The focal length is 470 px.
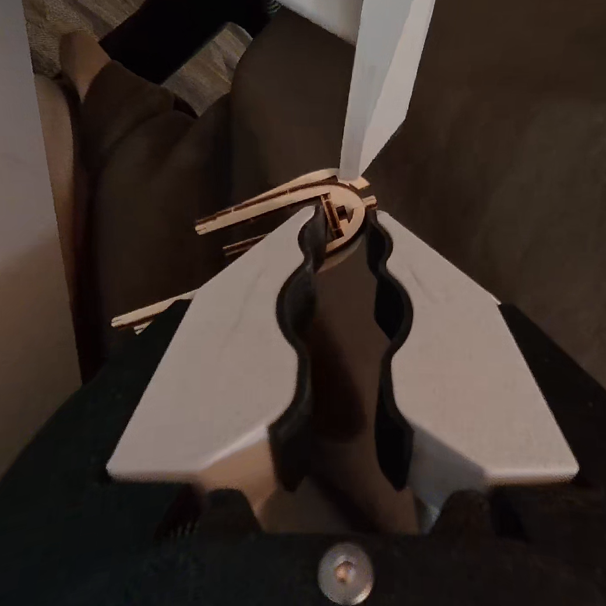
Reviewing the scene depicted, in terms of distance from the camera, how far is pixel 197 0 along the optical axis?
1.038 feet

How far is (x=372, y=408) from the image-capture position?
0.175 m

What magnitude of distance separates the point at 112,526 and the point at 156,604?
0.047 feet

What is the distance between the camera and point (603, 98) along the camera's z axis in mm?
168

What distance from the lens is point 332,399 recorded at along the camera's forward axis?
17.8cm

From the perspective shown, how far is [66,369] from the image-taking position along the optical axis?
0.497 ft

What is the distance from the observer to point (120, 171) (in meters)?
0.203

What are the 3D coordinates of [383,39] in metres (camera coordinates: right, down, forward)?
(0.019, -0.064, 0.105)

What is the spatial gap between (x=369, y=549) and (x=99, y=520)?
3.4cm

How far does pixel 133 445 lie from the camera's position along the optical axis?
0.073 meters

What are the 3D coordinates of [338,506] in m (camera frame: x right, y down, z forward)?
(0.015, 0.073, 0.182)

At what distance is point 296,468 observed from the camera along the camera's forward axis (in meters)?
0.078

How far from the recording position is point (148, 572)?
2.20 inches

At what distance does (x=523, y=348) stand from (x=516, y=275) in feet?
0.331

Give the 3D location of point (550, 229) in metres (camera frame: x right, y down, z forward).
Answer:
(0.096, -0.029, 0.168)
